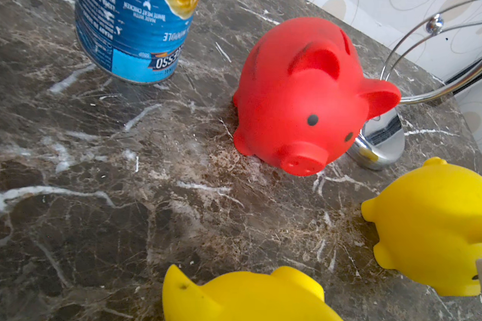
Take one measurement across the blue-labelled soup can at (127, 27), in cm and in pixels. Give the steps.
Real size ≈ 8.5 cm
Endpoints: (76, 27), (189, 27)
Apparent size = 189 - 76 = 113 px
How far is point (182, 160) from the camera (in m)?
0.210
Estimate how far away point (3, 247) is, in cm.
14.0
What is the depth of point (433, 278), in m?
0.232
